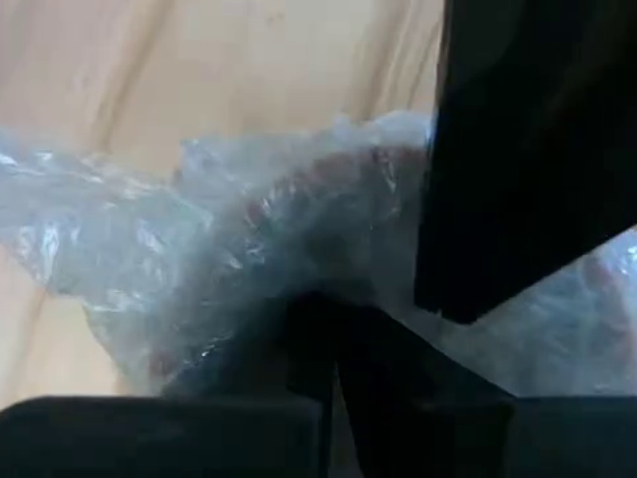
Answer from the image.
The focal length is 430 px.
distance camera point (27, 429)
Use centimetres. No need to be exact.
Point (27, 429) has a depth from the camera of 3 centimeters.
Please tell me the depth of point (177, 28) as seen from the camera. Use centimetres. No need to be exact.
The range from the camera to point (177, 28) is 10 centimeters.
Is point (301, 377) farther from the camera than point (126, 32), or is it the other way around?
From the camera's viewpoint, the farther of point (301, 377) and point (126, 32) is point (126, 32).
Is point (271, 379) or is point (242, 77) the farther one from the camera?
As for point (271, 379) and point (242, 77), the farther away is point (242, 77).
